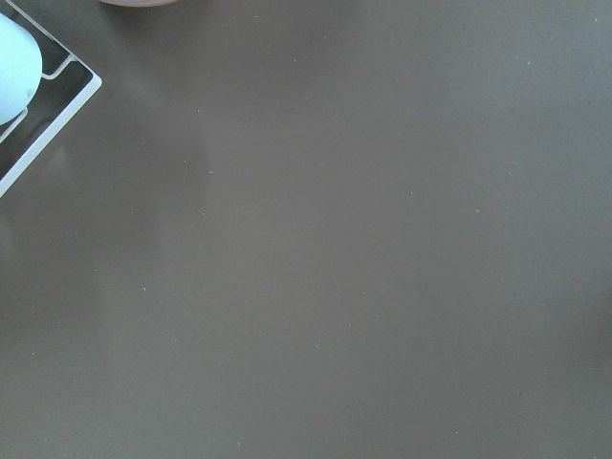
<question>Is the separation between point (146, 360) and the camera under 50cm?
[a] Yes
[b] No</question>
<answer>a</answer>
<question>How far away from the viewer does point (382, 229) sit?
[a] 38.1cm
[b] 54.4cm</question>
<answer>a</answer>
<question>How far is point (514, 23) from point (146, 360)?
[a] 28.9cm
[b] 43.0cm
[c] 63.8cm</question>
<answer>b</answer>
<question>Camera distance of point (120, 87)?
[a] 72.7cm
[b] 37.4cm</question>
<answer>b</answer>
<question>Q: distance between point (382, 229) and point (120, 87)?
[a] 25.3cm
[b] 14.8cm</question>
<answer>a</answer>
